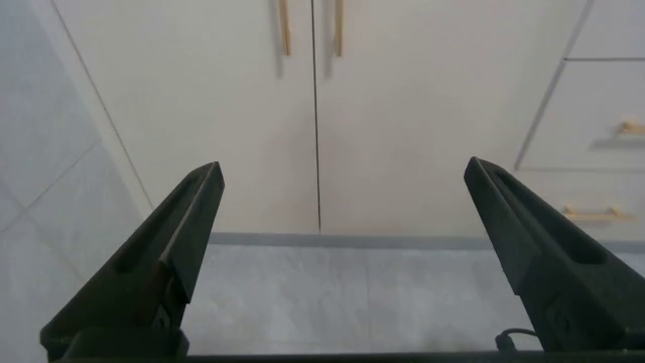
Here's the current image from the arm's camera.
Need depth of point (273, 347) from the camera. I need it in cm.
Around 71.8 cm.

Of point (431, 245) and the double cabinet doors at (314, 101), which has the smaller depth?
The double cabinet doors at (314, 101) is the nearer one.

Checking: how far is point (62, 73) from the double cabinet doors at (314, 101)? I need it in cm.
Somewhere around 43.6 cm.

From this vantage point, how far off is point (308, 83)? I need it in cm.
Roughly 55.9 cm from the viewpoint.

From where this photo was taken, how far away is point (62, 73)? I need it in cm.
Roughly 55.8 cm.

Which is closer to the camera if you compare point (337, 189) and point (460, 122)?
It looks like point (460, 122) is nearer.

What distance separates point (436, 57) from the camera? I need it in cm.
52.2 cm or so.

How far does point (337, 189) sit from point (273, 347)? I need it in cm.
37.4 cm

